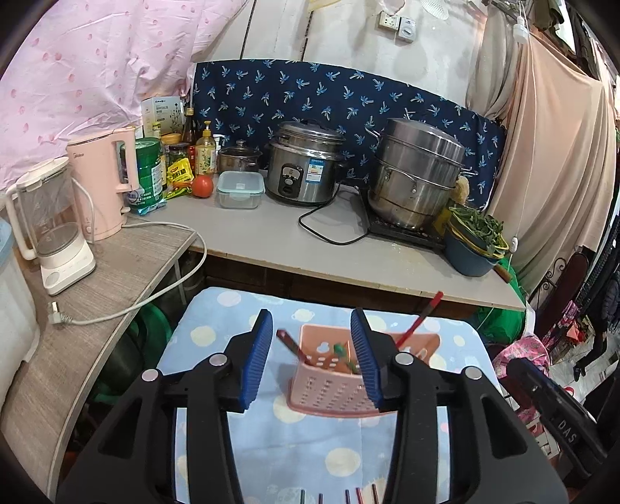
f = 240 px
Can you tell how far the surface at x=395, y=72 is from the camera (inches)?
31 inches
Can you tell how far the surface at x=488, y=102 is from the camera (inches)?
28 inches
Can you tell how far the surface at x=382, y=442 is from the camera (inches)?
10 inches
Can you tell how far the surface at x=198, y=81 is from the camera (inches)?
30 inches
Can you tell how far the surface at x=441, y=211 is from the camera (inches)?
27 inches
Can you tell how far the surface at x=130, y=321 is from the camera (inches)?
11 inches
